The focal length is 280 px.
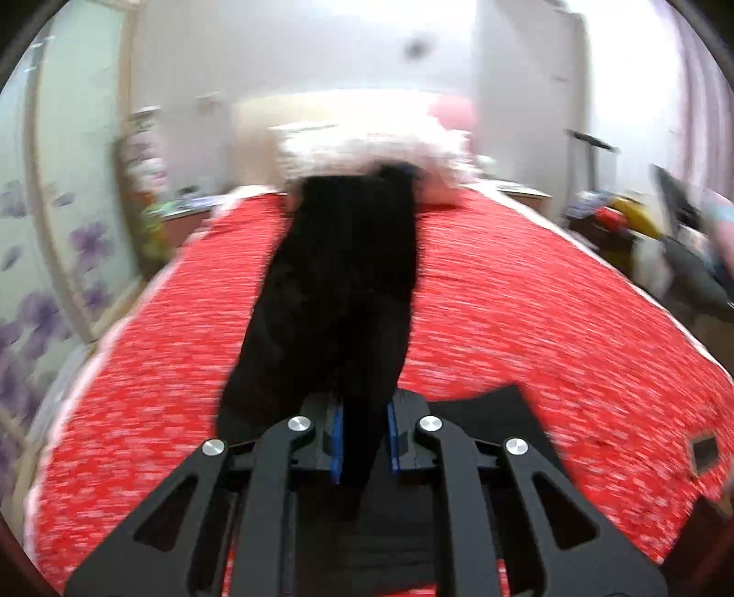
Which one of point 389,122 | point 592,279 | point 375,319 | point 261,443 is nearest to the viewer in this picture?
point 261,443

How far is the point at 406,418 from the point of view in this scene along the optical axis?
8.5 cm

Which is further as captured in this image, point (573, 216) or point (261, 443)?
point (573, 216)

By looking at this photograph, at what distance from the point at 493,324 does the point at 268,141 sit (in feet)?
5.032

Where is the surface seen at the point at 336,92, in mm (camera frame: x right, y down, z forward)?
(-174, -1223, 1321)

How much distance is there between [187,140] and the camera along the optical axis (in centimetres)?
132.9

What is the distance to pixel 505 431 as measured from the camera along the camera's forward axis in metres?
0.247

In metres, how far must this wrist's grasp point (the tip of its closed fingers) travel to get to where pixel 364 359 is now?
0.035

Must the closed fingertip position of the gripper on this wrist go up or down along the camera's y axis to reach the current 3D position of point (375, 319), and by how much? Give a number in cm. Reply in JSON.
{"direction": "up", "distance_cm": 2.8}

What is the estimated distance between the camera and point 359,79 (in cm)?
133.3

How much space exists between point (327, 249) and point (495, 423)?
26.7 cm

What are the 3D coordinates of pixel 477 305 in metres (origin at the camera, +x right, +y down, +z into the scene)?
(0.215, 0.009, 0.516)

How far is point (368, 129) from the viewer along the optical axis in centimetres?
96.3

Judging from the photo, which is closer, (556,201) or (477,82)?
(477,82)

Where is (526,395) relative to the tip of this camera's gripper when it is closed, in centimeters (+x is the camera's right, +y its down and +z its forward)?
(22.3, 9.7, 19.8)

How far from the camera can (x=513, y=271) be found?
2.076ft

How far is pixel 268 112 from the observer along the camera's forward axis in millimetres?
1307

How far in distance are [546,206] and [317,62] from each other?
1760 millimetres

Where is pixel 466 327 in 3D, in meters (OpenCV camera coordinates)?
(0.173, 0.045, 0.462)

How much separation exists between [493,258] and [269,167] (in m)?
1.338

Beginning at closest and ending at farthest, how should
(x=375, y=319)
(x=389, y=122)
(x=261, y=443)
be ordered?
(x=261, y=443) → (x=375, y=319) → (x=389, y=122)

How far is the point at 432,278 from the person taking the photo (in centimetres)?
60.8

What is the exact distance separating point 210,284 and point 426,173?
0.830 meters

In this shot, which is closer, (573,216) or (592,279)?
(592,279)

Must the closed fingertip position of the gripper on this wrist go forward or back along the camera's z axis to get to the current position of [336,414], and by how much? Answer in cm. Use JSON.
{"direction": "back", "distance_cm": 4.4}

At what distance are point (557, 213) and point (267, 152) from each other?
7.094 feet

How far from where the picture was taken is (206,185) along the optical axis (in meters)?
1.503
